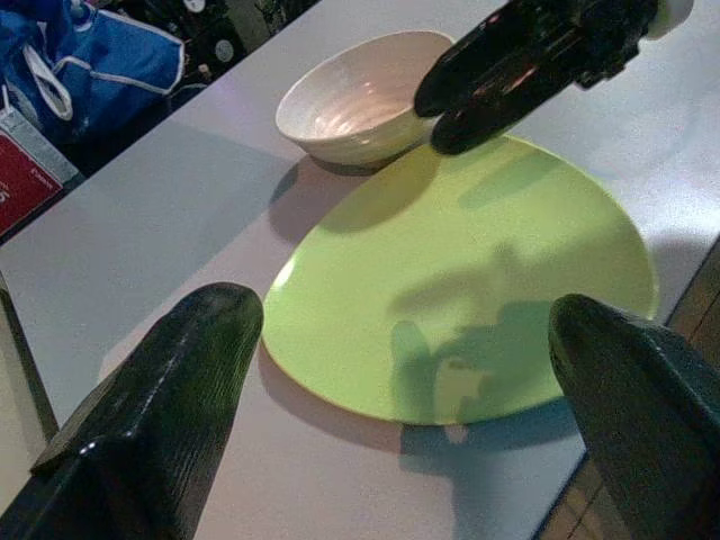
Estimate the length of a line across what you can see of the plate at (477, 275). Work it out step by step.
Actual size ≈ 20.5 cm
Opposite edges: (331, 402), (592, 177)
Size in the image = √((592 − 331)² + (402 − 177)²) = 345 px
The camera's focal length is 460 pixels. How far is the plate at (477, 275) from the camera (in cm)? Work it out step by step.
Distance = focal length × actual size / size in the image = 460 × 20.5 / 345 = 27.3 cm
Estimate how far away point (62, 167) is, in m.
0.70
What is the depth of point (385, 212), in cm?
34.0
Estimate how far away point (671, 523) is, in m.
0.07
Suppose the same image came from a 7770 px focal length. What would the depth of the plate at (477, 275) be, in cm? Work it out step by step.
Distance = focal length × actual size / size in the image = 7770 × 20.5 / 345 = 461.7 cm
